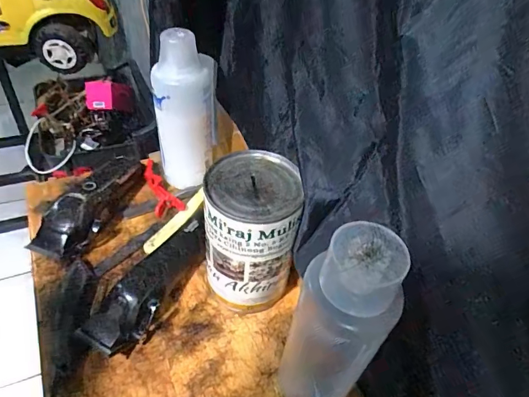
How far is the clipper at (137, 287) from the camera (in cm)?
39.3
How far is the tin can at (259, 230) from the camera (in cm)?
37.8
